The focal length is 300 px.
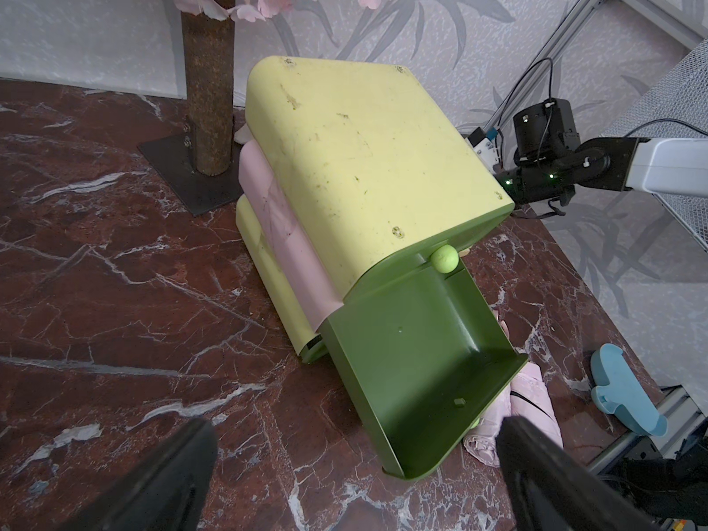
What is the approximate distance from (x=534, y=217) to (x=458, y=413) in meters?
0.62

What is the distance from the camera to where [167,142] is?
1.485ft

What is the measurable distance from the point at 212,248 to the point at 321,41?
1.400 ft

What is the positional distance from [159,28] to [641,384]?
1.03 m

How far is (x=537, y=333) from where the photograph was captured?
1.764 ft

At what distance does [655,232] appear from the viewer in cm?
61.9

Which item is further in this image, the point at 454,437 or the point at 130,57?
the point at 130,57

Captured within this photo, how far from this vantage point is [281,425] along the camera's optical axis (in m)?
0.32

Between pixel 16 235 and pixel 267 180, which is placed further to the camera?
pixel 16 235

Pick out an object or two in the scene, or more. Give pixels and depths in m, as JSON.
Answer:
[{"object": "post", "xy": [208, 92], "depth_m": 0.348}]

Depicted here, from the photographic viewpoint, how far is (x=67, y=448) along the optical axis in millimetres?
257

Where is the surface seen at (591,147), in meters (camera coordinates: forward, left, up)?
(0.366, -0.295, 0.137)

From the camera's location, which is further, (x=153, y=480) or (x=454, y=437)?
(x=454, y=437)

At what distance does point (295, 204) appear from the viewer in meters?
0.24

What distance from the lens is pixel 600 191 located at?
27.30 inches

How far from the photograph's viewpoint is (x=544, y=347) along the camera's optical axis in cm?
52.6

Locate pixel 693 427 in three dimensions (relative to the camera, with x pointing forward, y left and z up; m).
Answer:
(0.558, -0.642, -0.286)

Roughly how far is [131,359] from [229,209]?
217 mm
